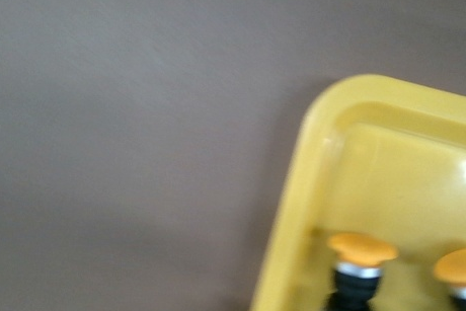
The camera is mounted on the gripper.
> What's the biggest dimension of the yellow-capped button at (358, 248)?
1.5 in
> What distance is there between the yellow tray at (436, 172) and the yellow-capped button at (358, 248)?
2.8 in
